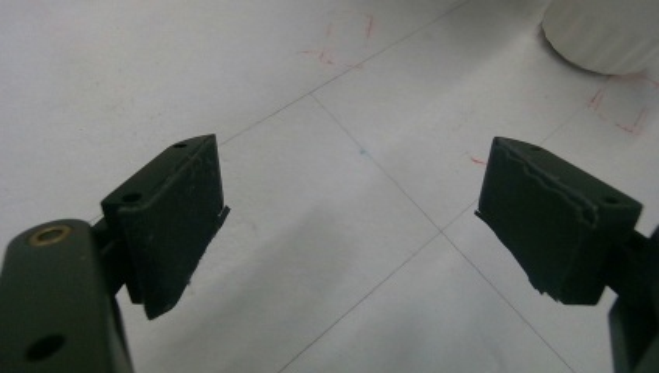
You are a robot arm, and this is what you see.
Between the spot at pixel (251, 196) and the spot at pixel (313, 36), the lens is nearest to the spot at pixel (251, 196).
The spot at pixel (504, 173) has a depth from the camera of 9.0 cm.
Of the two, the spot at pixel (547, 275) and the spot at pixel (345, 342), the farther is the spot at pixel (345, 342).
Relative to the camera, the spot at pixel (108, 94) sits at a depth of 16.5 cm.
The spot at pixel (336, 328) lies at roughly 12.4 cm from the camera.
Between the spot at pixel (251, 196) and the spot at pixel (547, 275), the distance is 11.0 cm.
